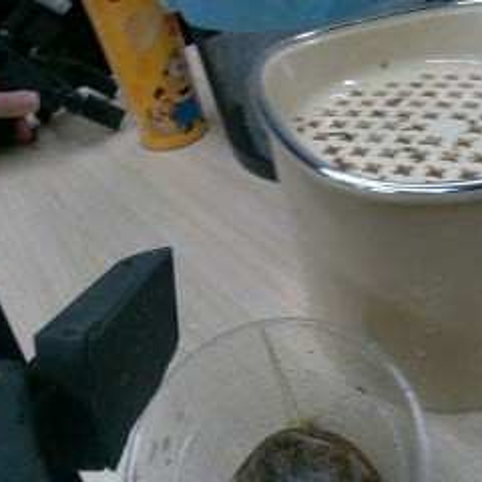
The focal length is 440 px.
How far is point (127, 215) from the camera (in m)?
0.334
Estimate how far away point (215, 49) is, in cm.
29.5
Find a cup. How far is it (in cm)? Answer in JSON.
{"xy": [306, 356], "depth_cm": 13.6}
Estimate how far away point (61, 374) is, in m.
0.064
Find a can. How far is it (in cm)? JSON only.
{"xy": [137, 29], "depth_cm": 33.8}
